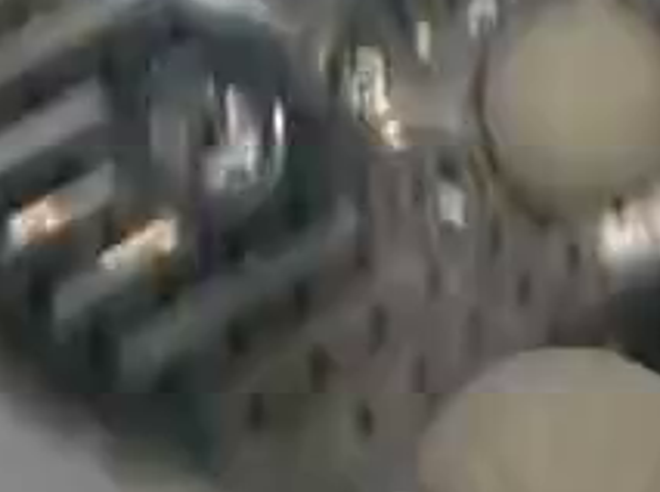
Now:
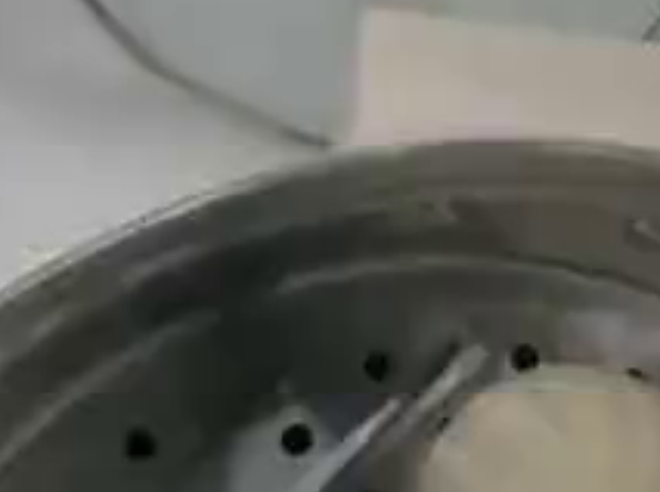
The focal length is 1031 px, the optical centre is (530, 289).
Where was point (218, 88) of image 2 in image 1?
out of view
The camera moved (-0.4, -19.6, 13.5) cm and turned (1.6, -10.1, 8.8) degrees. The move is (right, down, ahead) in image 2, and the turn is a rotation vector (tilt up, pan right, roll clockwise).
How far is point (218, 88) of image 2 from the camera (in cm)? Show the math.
In image 1: out of view, so can't triangulate
Estimated depth ≈ 39.7 cm
